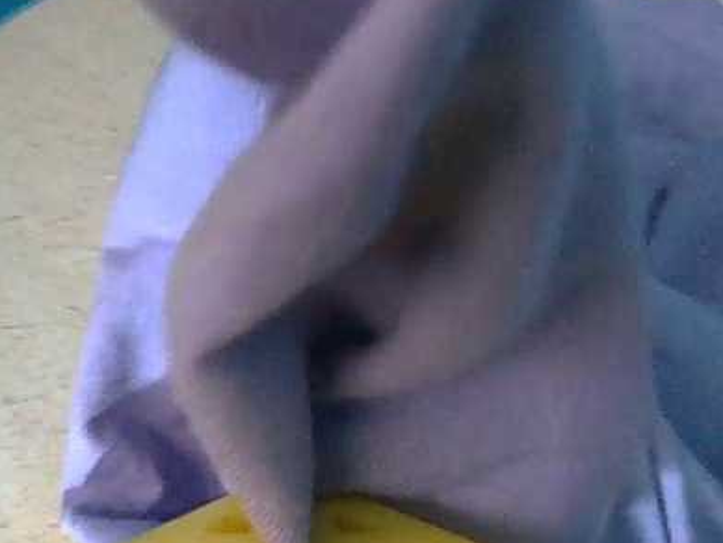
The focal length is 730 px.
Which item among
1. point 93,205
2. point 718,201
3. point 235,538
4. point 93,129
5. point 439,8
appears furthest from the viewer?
point 93,129

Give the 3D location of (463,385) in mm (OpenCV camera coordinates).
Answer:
(11, 13, 84)

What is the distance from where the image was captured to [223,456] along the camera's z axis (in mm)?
67

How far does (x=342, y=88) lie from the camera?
0.179 feet

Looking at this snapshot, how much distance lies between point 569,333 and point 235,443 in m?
0.040

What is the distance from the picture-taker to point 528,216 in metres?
0.071

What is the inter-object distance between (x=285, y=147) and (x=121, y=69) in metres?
0.446

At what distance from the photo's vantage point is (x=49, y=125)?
439 mm

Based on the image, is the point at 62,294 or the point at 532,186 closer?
the point at 532,186

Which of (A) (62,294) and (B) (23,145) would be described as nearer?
(A) (62,294)

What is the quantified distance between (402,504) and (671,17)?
37.1 centimetres

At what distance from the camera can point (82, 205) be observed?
1.288 feet

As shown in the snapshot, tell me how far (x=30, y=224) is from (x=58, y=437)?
0.457 ft

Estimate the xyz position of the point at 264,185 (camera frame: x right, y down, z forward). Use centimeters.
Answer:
(-0.8, -0.7, 5.8)

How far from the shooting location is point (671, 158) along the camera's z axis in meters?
0.284

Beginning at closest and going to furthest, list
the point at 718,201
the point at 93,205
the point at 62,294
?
the point at 718,201 → the point at 62,294 → the point at 93,205

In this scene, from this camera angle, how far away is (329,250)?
6.0 centimetres

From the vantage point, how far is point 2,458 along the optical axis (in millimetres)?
308

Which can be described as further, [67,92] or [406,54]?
[67,92]

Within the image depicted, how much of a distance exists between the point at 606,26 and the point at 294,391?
356mm

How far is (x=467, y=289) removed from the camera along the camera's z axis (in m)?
0.075

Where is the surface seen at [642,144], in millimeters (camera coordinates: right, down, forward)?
(110, -51, 299)

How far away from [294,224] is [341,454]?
3.6 cm
